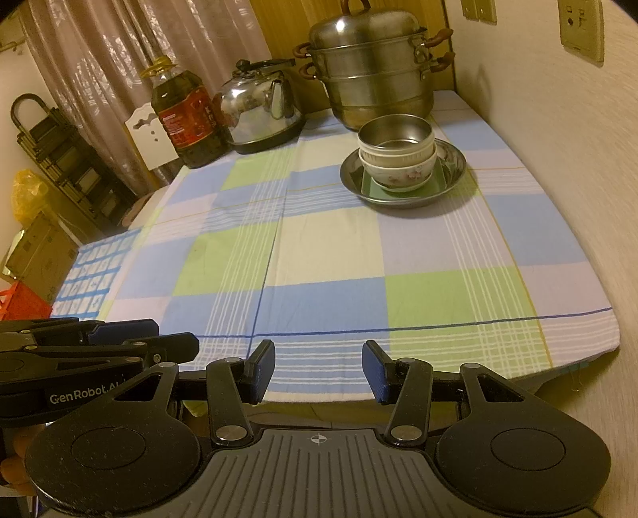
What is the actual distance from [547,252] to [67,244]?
82.47 inches

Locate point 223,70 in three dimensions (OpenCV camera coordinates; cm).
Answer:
(-54.1, -118.7, 135.7)

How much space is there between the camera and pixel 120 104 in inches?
57.04

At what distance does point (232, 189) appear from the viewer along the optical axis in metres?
0.638

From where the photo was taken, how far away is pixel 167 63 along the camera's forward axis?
569 mm

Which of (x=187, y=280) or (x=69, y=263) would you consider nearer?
(x=187, y=280)

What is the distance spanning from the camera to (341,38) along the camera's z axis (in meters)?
0.465

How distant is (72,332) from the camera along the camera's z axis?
0.142 m

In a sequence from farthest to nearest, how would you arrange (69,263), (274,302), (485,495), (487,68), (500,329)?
1. (69,263)
2. (487,68)
3. (274,302)
4. (500,329)
5. (485,495)

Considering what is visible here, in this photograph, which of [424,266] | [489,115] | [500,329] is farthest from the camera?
[489,115]

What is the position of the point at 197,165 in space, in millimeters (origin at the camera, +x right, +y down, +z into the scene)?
(-348, -322, 779)

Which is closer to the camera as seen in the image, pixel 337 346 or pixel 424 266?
pixel 337 346

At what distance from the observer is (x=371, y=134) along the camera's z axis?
434 mm

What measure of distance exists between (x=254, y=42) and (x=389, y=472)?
1.854 metres

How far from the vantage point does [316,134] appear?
0.694 meters

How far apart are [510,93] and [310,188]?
45.1cm

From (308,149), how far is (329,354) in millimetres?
507

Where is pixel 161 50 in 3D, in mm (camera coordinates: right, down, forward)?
(-926, -1343, 1201)

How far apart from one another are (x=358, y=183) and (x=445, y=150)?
0.550 feet

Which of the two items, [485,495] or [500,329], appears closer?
[485,495]

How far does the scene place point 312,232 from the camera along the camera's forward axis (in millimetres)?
463

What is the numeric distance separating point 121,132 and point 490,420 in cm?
244.4

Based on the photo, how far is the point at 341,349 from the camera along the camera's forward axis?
0.326 m
